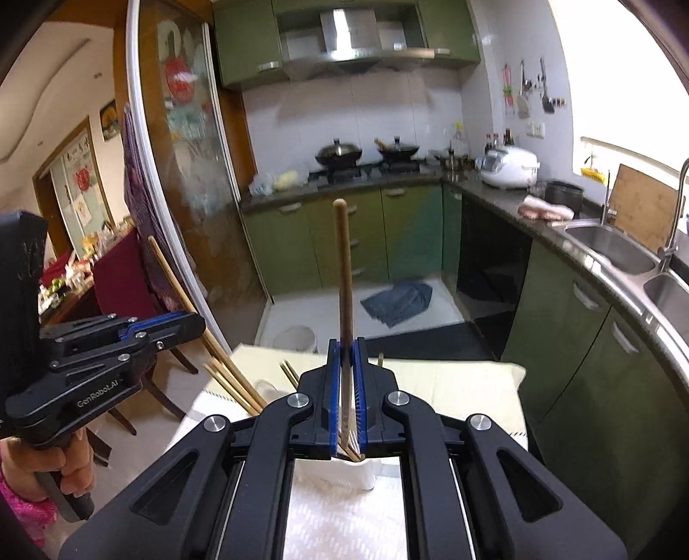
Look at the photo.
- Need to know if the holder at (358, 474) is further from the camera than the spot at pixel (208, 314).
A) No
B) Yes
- A
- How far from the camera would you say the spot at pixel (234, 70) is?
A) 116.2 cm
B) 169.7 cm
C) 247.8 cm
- A
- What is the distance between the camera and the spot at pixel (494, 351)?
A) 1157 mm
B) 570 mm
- A
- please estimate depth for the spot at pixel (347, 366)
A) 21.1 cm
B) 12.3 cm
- B
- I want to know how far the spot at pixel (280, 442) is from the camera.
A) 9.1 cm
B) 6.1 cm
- B
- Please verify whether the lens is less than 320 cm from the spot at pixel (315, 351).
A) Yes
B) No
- A
